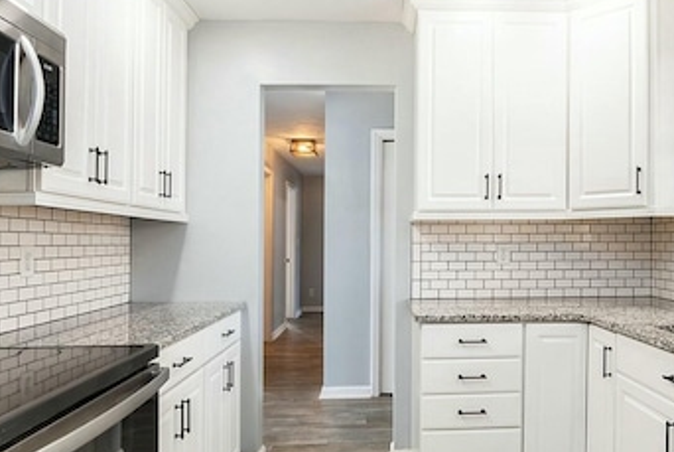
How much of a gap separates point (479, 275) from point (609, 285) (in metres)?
0.73

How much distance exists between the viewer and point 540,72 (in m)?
2.71

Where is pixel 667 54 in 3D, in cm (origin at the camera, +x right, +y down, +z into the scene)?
(151, -78, 240)

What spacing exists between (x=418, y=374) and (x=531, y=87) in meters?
1.51

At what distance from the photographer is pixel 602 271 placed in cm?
295

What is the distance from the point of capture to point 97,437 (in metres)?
1.38

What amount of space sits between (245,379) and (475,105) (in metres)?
1.92

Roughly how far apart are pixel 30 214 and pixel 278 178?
5.70 meters

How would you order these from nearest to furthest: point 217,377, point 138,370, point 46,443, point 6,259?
point 46,443
point 138,370
point 6,259
point 217,377

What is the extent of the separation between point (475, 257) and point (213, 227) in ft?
4.76

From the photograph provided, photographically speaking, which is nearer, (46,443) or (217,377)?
(46,443)

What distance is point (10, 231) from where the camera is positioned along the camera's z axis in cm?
217

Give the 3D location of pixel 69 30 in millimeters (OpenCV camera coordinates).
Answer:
(-856, -637, 1975)

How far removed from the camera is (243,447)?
311 cm

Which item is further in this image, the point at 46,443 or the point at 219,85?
the point at 219,85

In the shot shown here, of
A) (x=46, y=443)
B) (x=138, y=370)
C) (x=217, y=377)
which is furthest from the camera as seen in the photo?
(x=217, y=377)

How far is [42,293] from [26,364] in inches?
33.6

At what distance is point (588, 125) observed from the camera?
2.61 meters

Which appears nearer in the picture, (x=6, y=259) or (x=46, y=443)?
(x=46, y=443)

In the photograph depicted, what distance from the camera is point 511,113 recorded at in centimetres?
272

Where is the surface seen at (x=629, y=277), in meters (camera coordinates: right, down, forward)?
(1.63, 0.28, 2.94)

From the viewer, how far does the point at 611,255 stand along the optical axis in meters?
2.95

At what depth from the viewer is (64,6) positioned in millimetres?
1941
